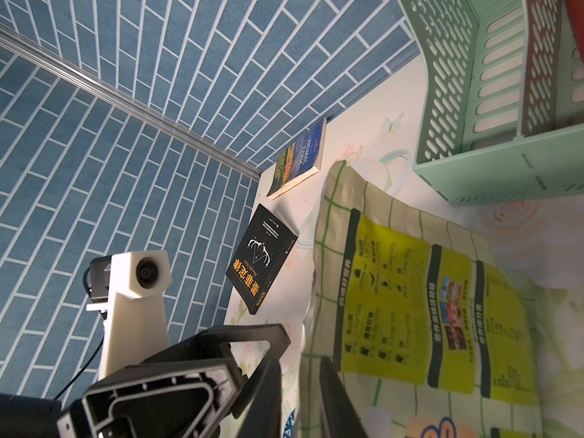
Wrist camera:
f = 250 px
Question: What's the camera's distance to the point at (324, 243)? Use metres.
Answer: Close to 0.111 m.

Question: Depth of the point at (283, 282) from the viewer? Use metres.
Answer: The depth is 0.538 m.

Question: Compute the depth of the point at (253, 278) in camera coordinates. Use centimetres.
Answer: Its depth is about 60.3 cm.

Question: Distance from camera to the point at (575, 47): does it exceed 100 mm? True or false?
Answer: true

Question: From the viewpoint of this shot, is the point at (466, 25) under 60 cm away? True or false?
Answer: true

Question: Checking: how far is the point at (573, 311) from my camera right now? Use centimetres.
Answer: About 18.8 cm.

